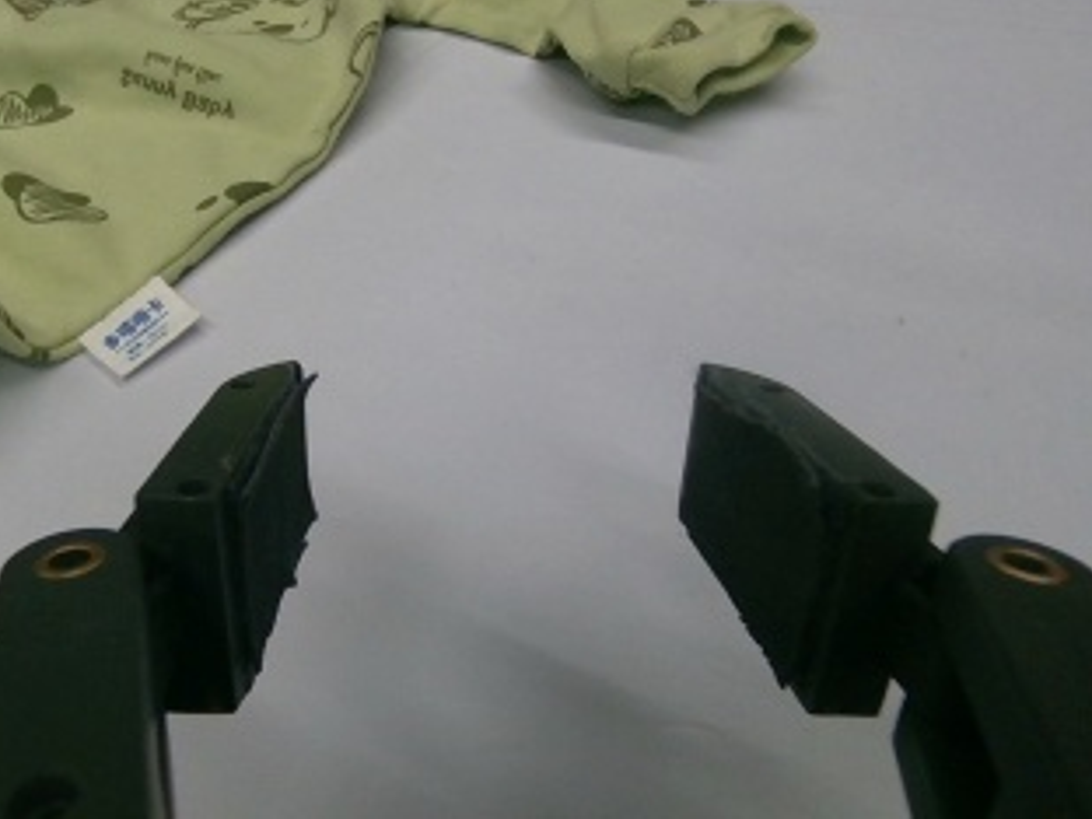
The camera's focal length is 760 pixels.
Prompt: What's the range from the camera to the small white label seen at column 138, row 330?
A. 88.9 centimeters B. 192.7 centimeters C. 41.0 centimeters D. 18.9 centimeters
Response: D

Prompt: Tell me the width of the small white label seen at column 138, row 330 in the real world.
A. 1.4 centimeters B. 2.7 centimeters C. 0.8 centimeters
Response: B

